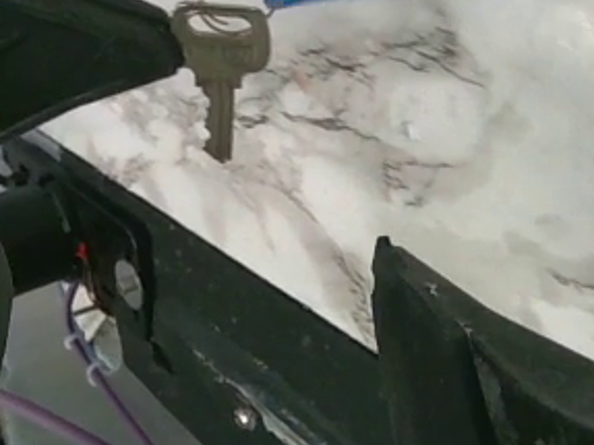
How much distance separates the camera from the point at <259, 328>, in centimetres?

35cm.

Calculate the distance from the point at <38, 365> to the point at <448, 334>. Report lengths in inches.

25in.

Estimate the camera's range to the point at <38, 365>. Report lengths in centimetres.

68cm.

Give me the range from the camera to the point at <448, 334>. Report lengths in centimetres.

10cm.

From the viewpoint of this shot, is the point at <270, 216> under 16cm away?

No.

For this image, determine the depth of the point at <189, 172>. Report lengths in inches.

14in.

